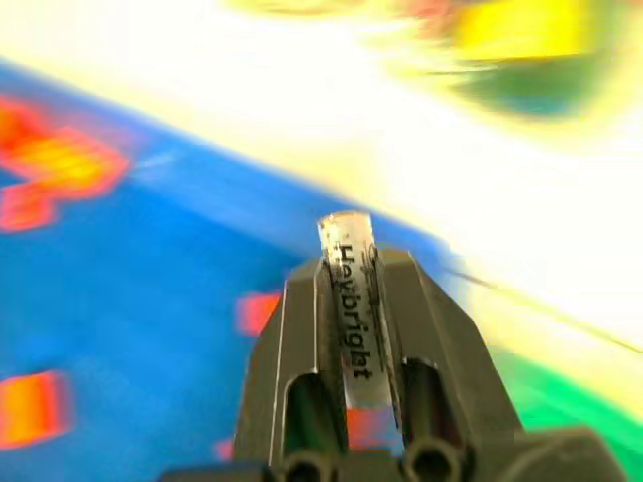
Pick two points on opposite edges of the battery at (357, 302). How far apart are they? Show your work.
Real size ≈ 4.9 cm
Edges: (342, 211), (374, 407)
Size in the image = √((374 − 342)² + (407 − 211)²) = 199 px
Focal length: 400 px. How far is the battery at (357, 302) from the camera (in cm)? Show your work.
Depth = focal length × real size / size in the image = 400 × 4.9 / 199 = 9.8 cm
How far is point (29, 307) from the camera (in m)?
0.210
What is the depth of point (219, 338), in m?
0.212
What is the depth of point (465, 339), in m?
0.066
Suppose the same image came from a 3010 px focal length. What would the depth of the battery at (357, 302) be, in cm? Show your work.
Depth = focal length × real size / size in the image = 3010 × 4.9 / 199 = 74.1 cm
